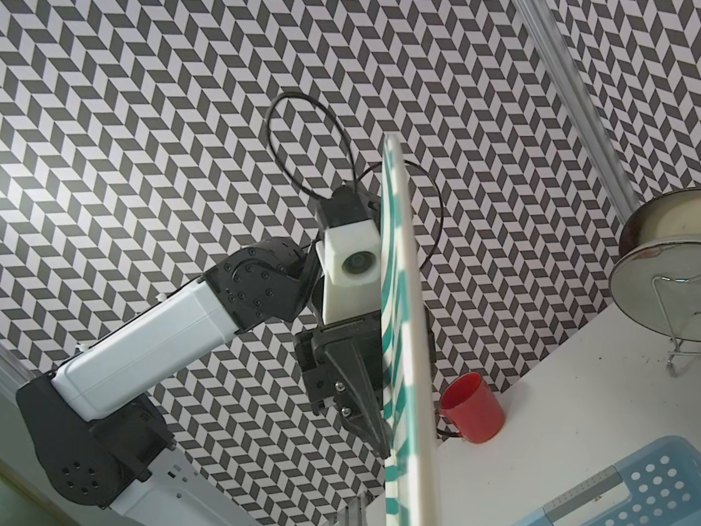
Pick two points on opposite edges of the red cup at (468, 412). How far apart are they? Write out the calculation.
Actual size ≈ 7.6 cm
Edges: (455, 425), (492, 391)
Size in the image = √((492 − 455)² + (425 − 391)²) = 50 px
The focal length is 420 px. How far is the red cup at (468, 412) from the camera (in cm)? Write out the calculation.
Distance = focal length × actual size ÷ size in the image = 420 × 7.6 ÷ 50 = 63.8 cm
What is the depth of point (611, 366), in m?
0.615
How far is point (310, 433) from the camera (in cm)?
77.9
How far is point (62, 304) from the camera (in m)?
0.667
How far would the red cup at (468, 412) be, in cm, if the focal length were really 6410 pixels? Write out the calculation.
Distance = focal length × actual size ÷ size in the image = 6410 × 7.6 ÷ 50 = 974.3 cm
